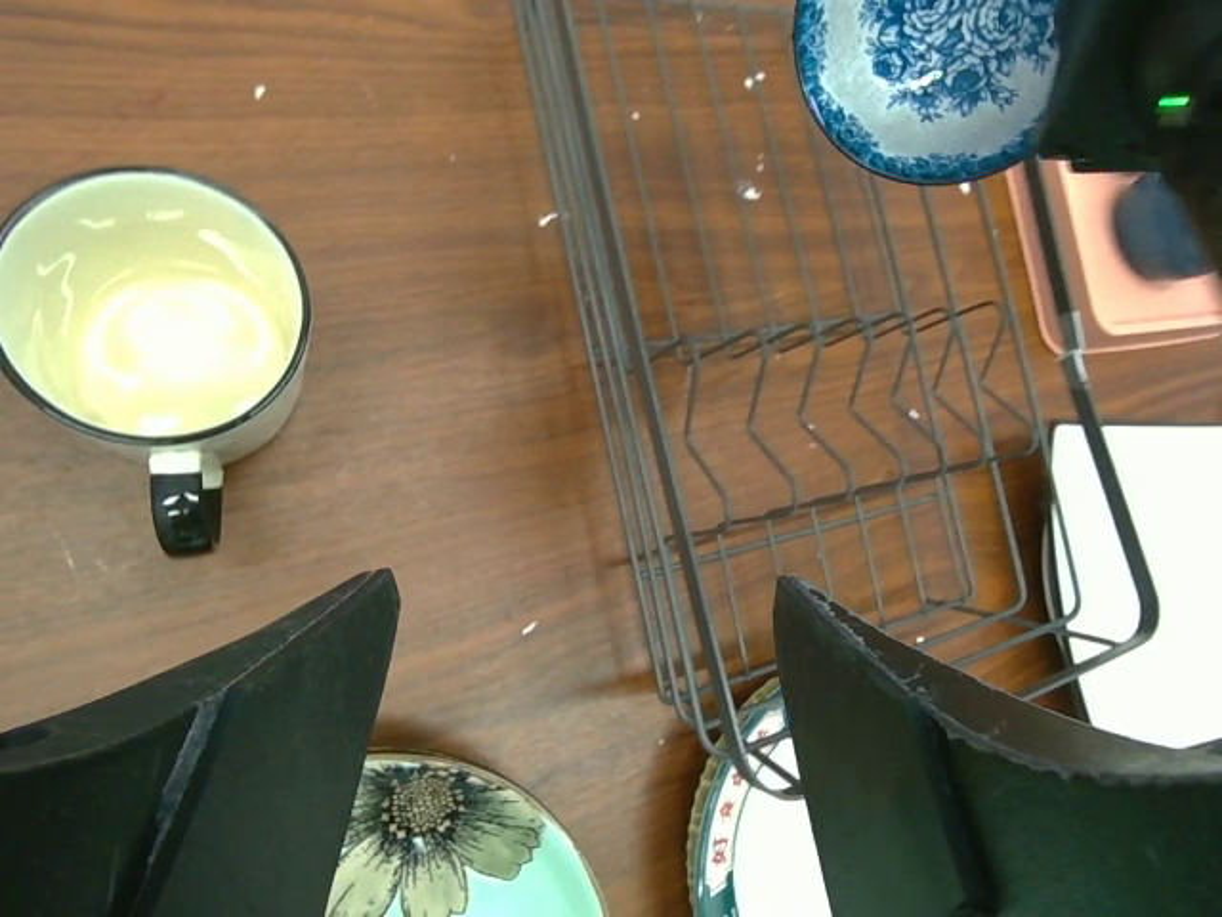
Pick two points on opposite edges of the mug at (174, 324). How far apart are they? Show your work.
Physical span: about 8.7 cm
Endpoints: (65, 424), (278, 229)
Apparent span = sqrt((278 - 65)^2 + (424 - 229)^2) = 289 px
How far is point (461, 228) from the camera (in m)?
0.363
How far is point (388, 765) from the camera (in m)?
0.280
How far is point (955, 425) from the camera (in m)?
0.479
